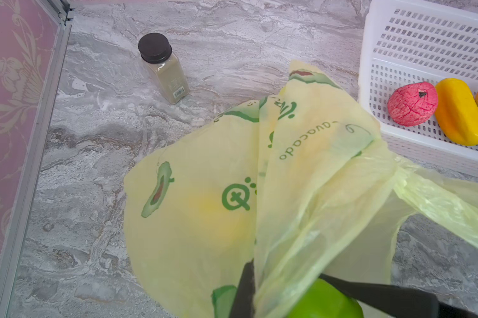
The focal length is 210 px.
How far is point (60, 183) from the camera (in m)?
0.329
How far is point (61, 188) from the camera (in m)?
0.327
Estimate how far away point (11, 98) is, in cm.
37.3
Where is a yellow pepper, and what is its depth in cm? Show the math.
Position in the image: (459, 116)
Endpoints: (440, 81), (475, 145)
Apparent size = sqrt((475 - 440)^2 + (145 - 81)^2) = 73 px
Physical size: about 12.1 cm
Distance = focal length * physical size / apparent size = 210 * 12.1 / 73 = 34.8 cm
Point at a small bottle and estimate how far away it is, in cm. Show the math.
Position in the image: (159, 57)
Endpoints: (150, 74), (178, 59)
Apparent size = sqrt((178 - 150)^2 + (74 - 59)^2) = 32 px
Physical size: about 4.5 cm
Distance = focal length * physical size / apparent size = 210 * 4.5 / 32 = 29.5 cm
